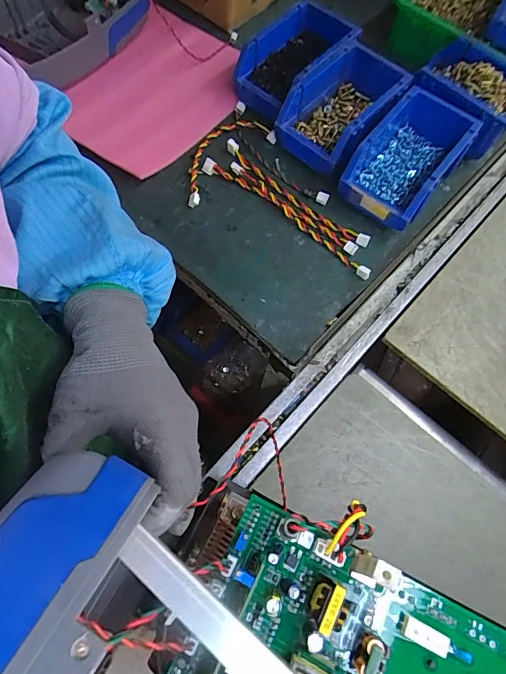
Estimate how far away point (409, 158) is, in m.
0.51
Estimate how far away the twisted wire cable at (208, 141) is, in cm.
57.2
